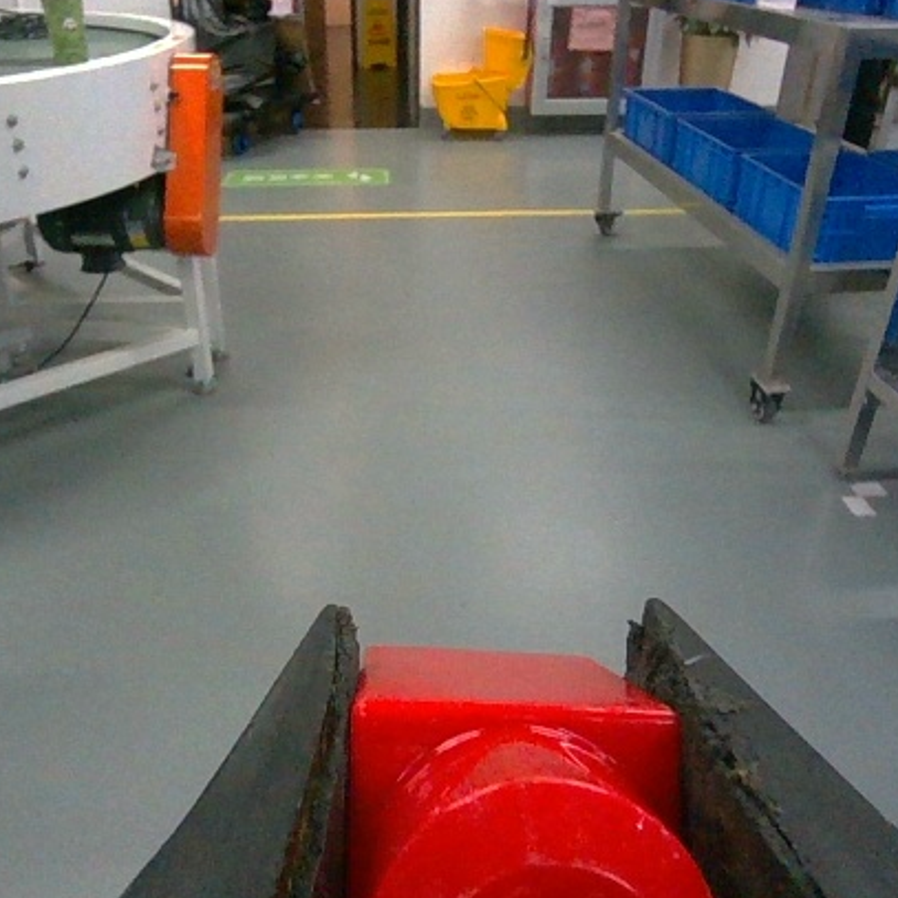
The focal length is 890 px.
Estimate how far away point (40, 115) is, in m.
1.612
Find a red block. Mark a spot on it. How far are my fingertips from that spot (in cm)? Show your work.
Where the fingertips would meet: pixel (488, 651), depth ≈ 10.1 cm
Red block: pixel (512, 797), depth ≈ 6.8 cm
Forward = object depth − fingertip depth = 6.8 − 10.1 = -3.3 cm
Right of the fingertips ≈ -0.1 cm
Down from the fingertips ≈ 0.4 cm
Distance = √(forward² + right² + down²) = √((-3.3)² + (-0.1)² + 0.4²) = 3.3 cm
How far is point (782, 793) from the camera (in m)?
0.070
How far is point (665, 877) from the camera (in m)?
0.067
